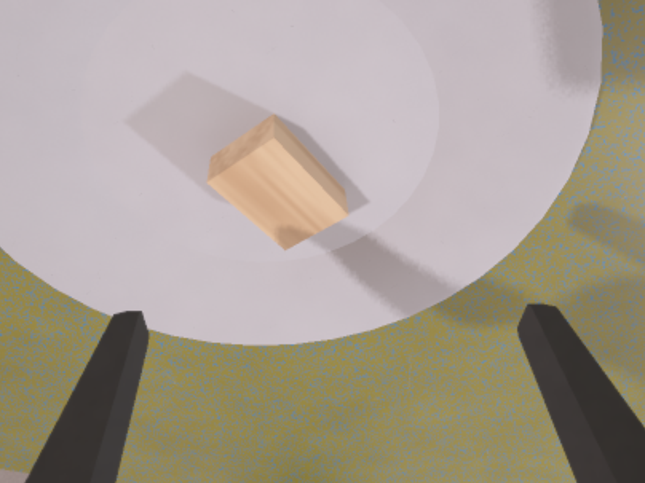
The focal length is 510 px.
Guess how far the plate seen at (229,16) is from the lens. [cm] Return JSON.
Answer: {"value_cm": 13.3}
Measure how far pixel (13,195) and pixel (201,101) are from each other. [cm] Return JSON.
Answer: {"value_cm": 7.1}
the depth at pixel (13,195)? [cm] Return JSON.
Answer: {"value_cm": 16.2}
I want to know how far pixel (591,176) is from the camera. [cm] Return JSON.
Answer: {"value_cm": 18.9}
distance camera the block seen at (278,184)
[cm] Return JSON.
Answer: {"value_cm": 15.9}
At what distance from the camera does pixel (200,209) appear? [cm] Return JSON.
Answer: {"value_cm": 18.3}
